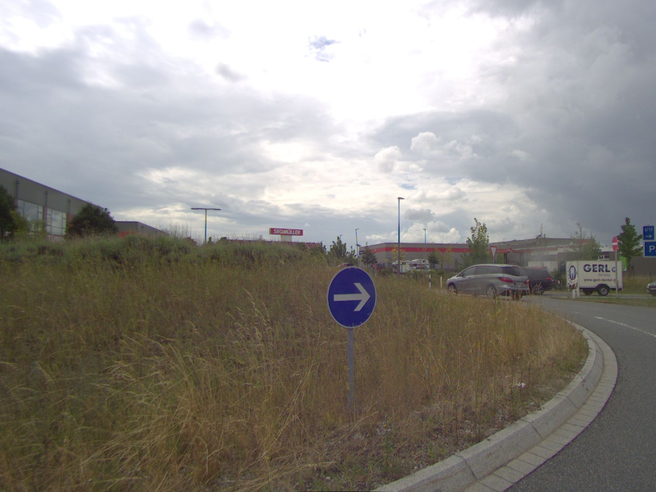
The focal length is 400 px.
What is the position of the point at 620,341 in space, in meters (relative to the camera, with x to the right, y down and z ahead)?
(5.34, 1.67, 7.12)

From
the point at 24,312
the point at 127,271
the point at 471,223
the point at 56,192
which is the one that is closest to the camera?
the point at 24,312

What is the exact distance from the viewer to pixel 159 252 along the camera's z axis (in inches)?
328

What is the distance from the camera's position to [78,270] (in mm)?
6863

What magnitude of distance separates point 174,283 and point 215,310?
1518 mm

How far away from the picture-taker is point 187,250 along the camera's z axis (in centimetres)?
1014

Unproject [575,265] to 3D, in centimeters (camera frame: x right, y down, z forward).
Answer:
(1519, 117, 2416)

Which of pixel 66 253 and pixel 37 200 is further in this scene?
pixel 37 200

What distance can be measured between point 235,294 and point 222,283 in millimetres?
287

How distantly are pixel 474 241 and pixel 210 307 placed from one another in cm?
3949

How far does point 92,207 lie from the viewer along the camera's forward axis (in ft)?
181

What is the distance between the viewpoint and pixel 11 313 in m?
5.27

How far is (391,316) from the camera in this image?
693cm

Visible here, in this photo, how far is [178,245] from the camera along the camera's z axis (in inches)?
362

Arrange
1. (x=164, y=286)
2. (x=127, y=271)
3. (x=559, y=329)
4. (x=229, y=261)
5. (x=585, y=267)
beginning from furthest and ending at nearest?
(x=585, y=267) > (x=229, y=261) > (x=127, y=271) > (x=559, y=329) > (x=164, y=286)

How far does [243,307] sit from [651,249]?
19930 millimetres

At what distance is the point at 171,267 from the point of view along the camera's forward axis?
307 inches

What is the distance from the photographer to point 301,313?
21.8 feet

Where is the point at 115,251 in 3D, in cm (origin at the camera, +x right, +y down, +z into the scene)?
(-430, 11, 837)

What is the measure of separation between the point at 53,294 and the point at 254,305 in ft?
8.80

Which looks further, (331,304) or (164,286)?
(164,286)

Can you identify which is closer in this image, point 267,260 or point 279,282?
point 279,282

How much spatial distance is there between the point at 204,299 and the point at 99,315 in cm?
160
